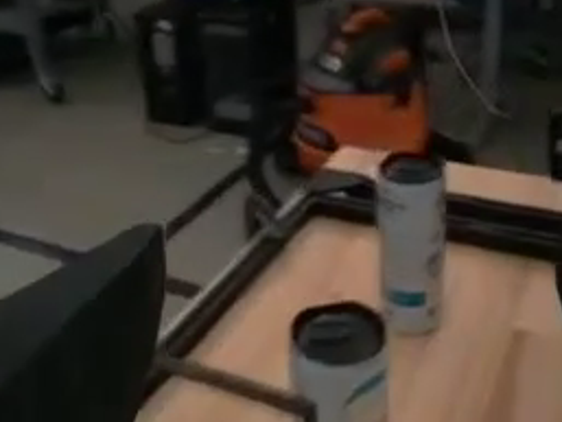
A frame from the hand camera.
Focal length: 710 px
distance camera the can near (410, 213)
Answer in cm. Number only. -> 57.0
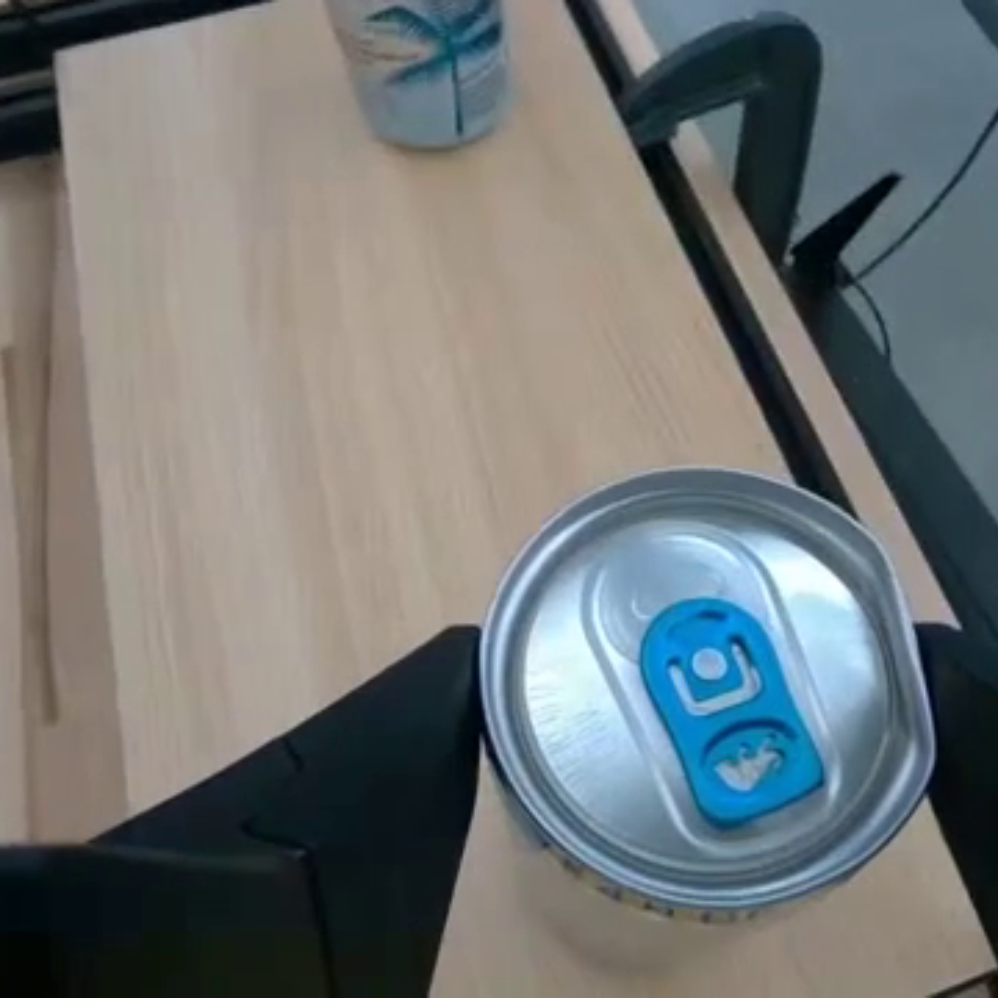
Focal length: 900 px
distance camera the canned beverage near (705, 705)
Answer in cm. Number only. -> 9.6
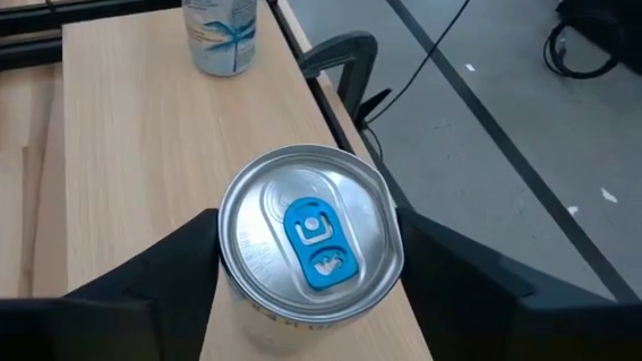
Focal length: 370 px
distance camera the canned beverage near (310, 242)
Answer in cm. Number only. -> 9.6
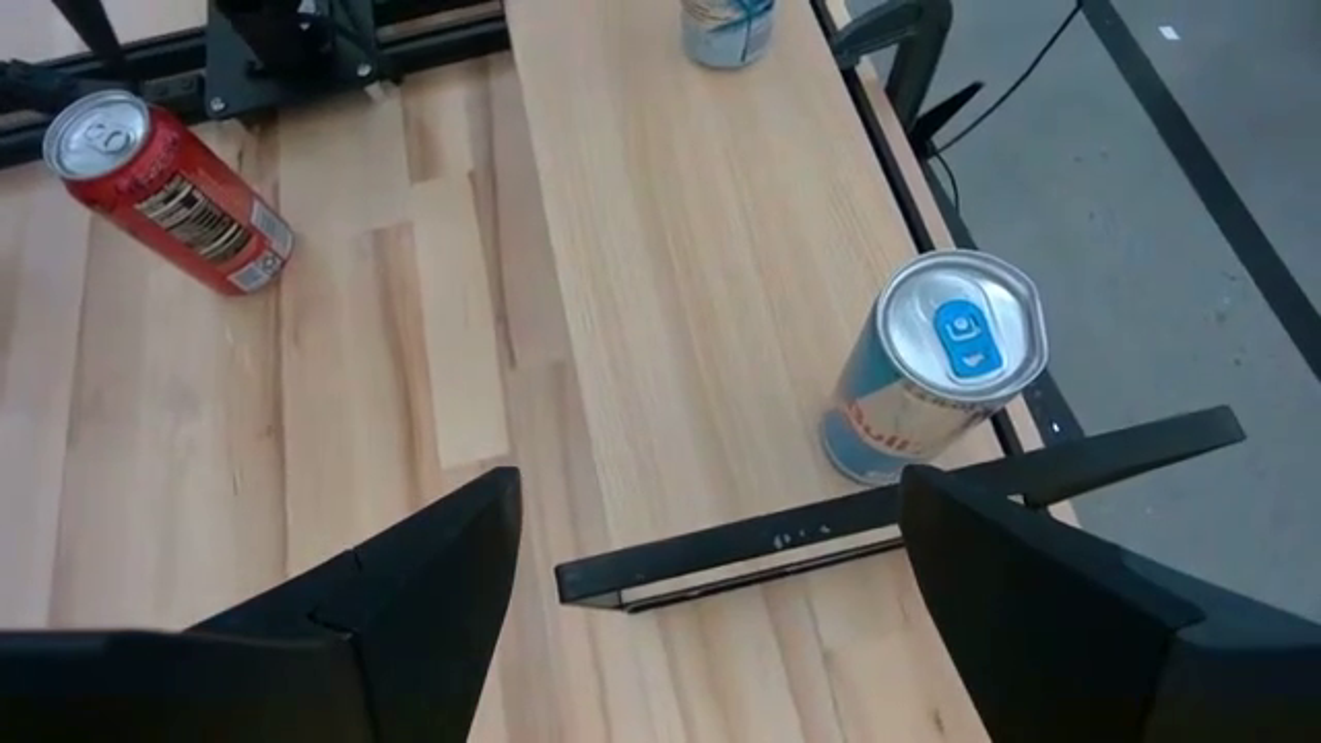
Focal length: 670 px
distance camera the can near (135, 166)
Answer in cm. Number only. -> 33.3
